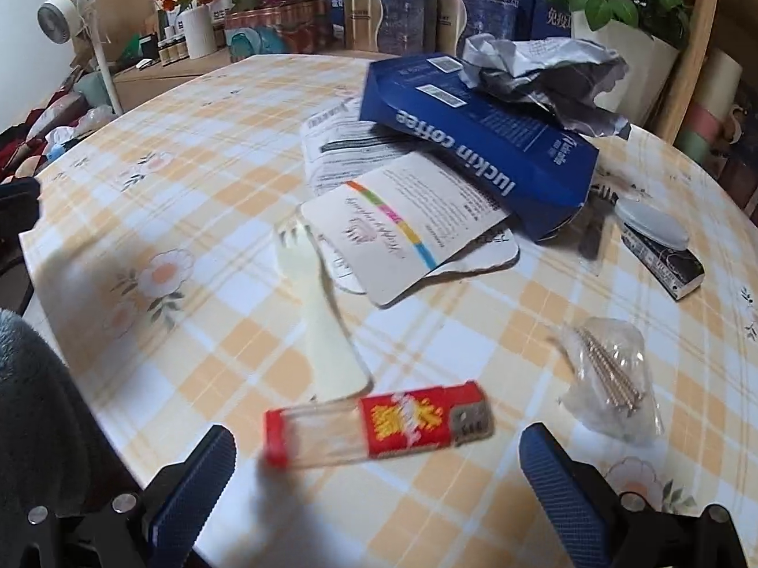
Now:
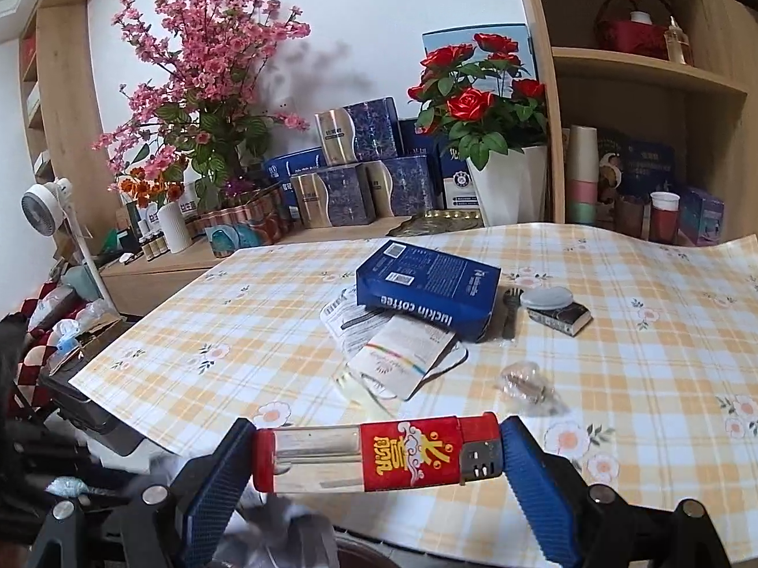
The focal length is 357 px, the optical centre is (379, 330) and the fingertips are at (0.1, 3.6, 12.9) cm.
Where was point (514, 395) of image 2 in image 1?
[582, 377]
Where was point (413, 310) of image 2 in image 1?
[449, 148]
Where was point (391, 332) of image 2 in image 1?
[400, 173]
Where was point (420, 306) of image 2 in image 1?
[464, 145]
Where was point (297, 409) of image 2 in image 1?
[202, 270]
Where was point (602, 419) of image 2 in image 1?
[687, 476]
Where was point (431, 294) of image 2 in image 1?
[490, 133]
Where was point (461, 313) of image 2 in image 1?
[534, 182]
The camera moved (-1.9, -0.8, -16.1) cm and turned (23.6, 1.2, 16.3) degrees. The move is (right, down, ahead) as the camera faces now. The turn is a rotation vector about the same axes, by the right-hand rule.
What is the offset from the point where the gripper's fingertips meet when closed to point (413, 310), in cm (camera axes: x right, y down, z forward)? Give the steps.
In image 1: (449, 148)
Lens distortion: too large to triangulate
Depth by eye ≈ 35.5 cm
Right of the camera = (x - centre x) × depth / focal length = (413 - 379) × 35.5 / 357 = 3.4 cm
Down from the camera = (y - centre y) × depth / focal length = (310 - 330) × 35.5 / 357 = -2.0 cm
From the fingertips = (right, down, depth) - fingertips = (3.4, -2.0, 35.5) - (0.1, 3.6, 12.9) = (3.3, -5.6, 22.6) cm
Between the fingers? no
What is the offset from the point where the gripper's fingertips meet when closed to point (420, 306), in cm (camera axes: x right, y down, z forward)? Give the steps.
In image 1: (464, 145)
Lens distortion: too large to triangulate
Depth by eye ≈ 35.3 cm
Right of the camera = (x - centre x) × depth / focal length = (420 - 379) × 35.3 / 357 = 4.1 cm
Down from the camera = (y - centre y) × depth / focal length = (306 - 330) × 35.3 / 357 = -2.4 cm
From the fingertips = (right, down, depth) - fingertips = (4.1, -2.4, 35.3) - (0.1, 3.6, 12.9) = (4.0, -6.0, 22.4) cm
Between the fingers? no
